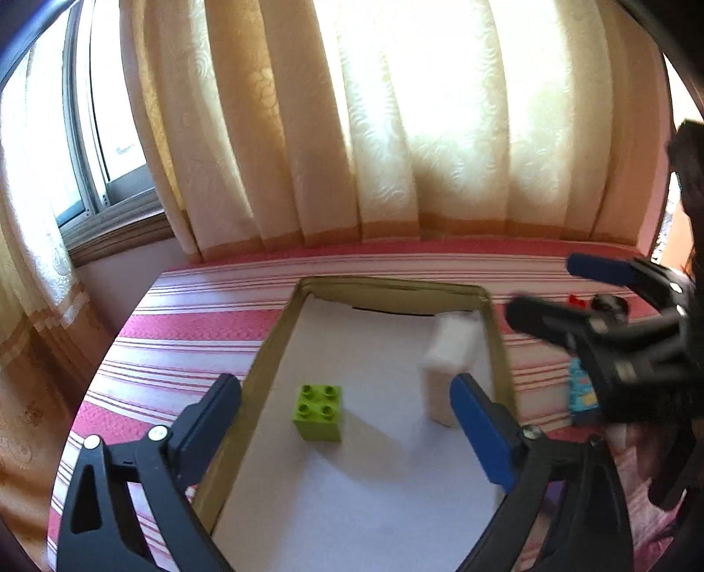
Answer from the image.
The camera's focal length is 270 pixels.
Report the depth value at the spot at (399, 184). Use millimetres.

351

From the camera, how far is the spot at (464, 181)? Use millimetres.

352

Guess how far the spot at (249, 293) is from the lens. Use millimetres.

359

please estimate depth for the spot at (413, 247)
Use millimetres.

412

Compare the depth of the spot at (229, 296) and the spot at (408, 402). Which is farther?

spot at (229, 296)

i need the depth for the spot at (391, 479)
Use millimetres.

161

